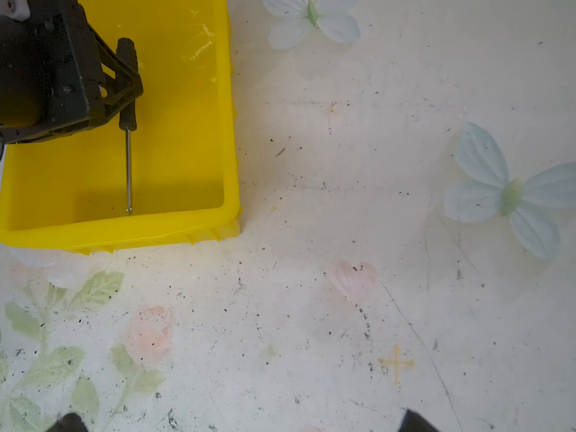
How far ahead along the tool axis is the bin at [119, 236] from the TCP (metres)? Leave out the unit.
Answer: 0.133
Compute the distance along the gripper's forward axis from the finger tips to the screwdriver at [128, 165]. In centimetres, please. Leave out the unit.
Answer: 22.5
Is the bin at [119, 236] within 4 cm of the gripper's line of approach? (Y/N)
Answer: N.
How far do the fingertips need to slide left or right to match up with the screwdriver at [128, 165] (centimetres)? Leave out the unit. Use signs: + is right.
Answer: -9.7
